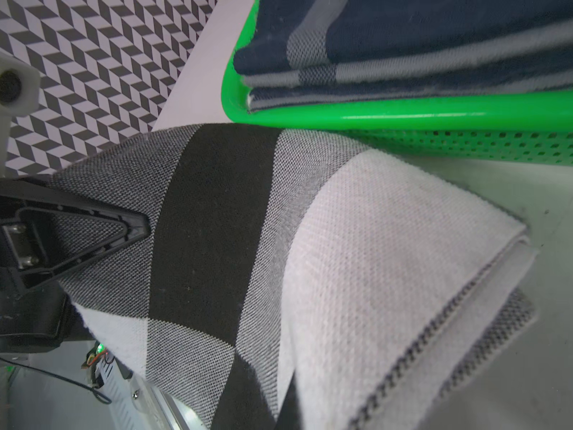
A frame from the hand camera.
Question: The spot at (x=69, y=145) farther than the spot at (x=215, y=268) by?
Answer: 13.4 in.

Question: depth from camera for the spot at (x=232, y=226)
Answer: 7.1 in.

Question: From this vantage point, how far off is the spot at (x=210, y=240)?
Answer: 7.3 in.

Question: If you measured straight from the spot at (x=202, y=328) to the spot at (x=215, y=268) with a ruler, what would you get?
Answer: 1.7 in.

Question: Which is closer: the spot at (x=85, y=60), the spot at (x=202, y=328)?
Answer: The spot at (x=202, y=328).

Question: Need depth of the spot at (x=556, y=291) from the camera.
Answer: 5.6 in.

